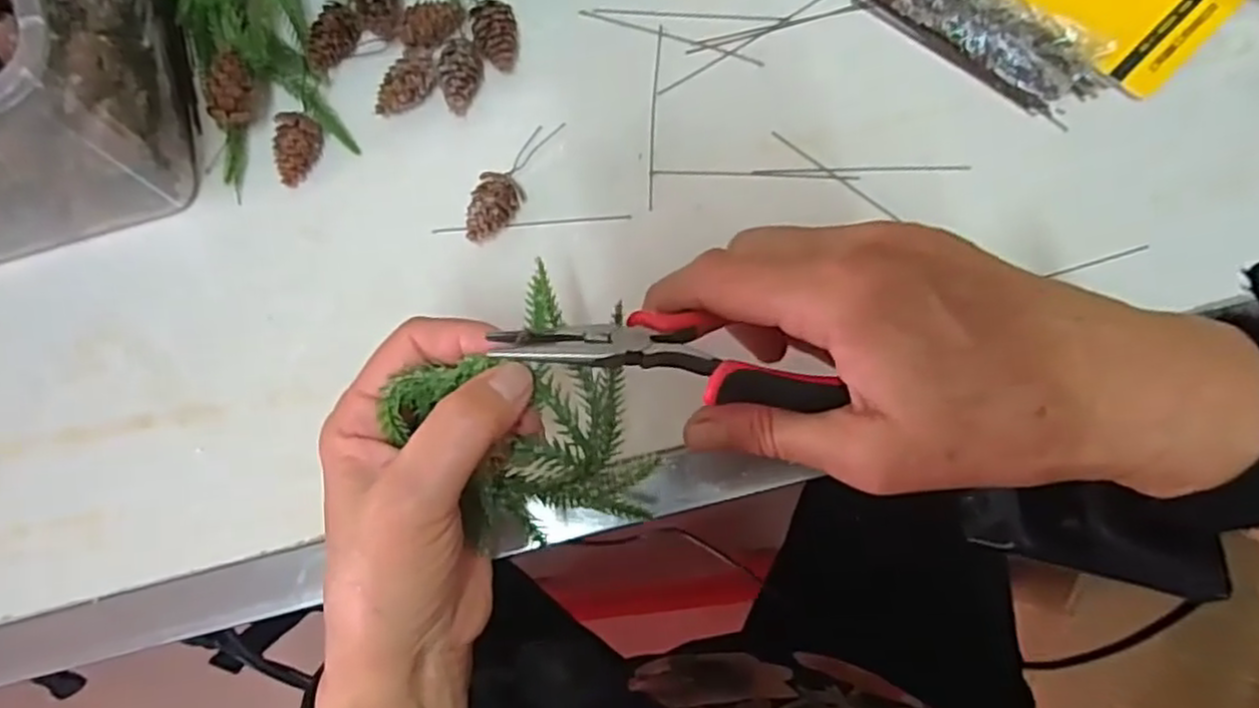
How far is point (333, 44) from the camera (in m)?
0.38
